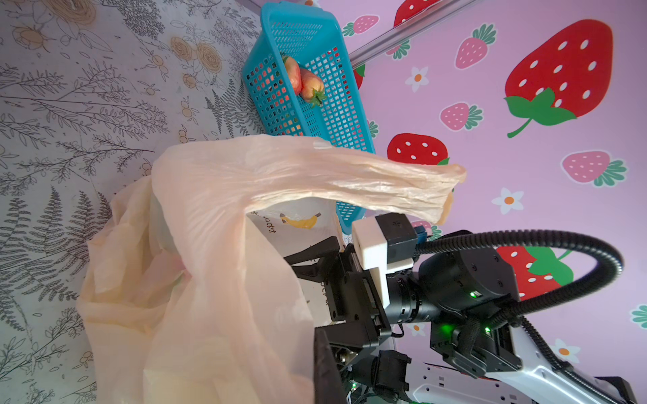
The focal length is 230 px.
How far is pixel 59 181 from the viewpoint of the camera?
0.207 metres

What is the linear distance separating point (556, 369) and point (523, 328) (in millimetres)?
52

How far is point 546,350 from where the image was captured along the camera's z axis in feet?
0.898

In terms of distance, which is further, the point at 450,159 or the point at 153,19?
the point at 450,159

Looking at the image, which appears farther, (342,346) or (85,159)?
(85,159)

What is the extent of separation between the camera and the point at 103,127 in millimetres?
235

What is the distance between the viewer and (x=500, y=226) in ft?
1.964

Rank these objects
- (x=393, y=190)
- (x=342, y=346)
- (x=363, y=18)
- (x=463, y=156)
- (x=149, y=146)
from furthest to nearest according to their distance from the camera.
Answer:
(x=463, y=156) → (x=363, y=18) → (x=149, y=146) → (x=342, y=346) → (x=393, y=190)

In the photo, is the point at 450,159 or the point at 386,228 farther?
the point at 450,159

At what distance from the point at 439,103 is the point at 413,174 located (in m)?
0.598

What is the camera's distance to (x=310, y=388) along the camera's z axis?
70 millimetres

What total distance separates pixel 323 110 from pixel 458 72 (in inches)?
14.78

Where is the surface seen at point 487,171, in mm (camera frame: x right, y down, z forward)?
(457, -101, 594)

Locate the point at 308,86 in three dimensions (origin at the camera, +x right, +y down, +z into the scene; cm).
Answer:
(-1.2, -25.2, 48.1)

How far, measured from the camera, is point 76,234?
21.2cm

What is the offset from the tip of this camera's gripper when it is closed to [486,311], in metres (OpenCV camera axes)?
(0.165, 0.037, 0.120)

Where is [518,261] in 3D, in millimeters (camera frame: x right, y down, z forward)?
(536, 119, 590)

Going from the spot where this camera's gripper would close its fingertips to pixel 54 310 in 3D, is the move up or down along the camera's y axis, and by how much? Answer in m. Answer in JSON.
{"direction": "down", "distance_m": 0.029}

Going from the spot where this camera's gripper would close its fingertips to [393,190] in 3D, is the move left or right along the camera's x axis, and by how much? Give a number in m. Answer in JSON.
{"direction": "right", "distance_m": 0.061}

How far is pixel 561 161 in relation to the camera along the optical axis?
51.3 cm

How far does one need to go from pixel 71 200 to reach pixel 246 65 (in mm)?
286

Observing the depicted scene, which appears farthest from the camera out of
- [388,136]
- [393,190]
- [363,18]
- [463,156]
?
[388,136]

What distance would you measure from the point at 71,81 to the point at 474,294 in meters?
0.424

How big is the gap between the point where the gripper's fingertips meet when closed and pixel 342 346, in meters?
0.115

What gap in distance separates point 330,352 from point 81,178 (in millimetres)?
281

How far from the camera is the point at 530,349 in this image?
10.58 inches

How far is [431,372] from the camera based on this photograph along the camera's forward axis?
0.451 meters
